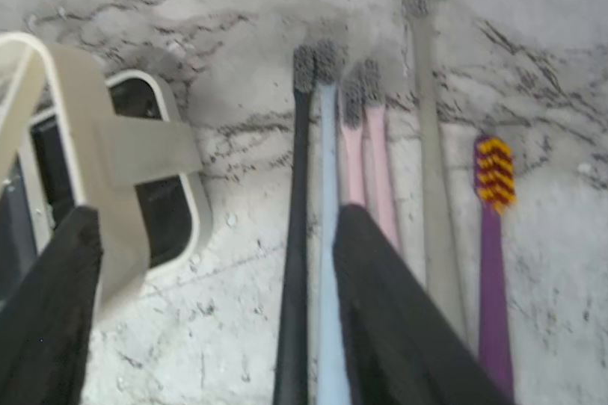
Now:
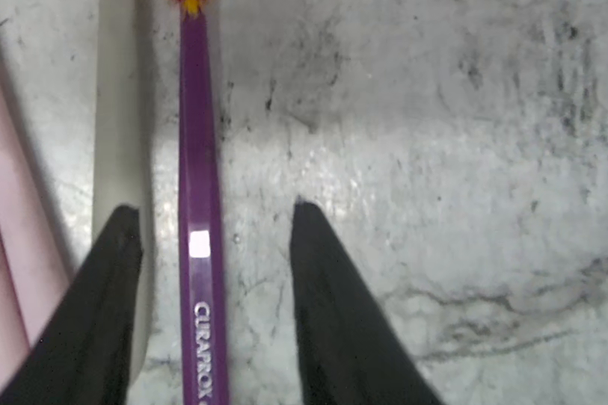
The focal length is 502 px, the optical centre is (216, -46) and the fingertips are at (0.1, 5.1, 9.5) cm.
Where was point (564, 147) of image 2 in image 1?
out of view
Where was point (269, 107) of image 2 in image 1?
[587, 318]
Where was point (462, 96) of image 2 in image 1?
out of view
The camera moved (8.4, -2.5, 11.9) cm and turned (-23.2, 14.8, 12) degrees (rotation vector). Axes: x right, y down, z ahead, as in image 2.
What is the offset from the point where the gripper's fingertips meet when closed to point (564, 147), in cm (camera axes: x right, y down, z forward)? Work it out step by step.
Match in image 1: out of view, so can't triangulate
Depth ≈ 13.1 cm
Right of the camera ≈ 9.1 cm
Down from the camera ≈ 4.7 cm
Offset = (right, down, depth) - fingertips = (9.1, 4.7, 13.1) - (0.1, 5.1, 9.5) = (9.0, -0.4, 3.6) cm
If I closed now, would that point be between the fingertips? no
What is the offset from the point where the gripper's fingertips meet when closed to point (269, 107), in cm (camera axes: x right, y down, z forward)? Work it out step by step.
Match in image 1: (587, 318)
Lens distortion: small
Without the rotation = (587, 318) rotated by (23.2, -14.8, -12) degrees = (411, -6)
Disparity in x = 411 - 269 = 142 px
Pixels from centre = 411 - 216 = 195 px
Depth = (focal length · move right - pixels from centre · move ahead) / disparity = (502 · 8.4 - 195 · 11.9) / 142 = (4216.8 - 2320.5) / 142 = 1896.3 / 142 = 13.4 cm
Right of the camera ≈ 1.4 cm
Down from the camera ≈ 3.8 cm
Offset = (right, down, depth) - fingertips = (1.4, 3.8, 13.4) - (0.1, 5.1, 9.5) = (1.3, -1.3, 3.9) cm
If I closed now, would that point be between the fingertips? no
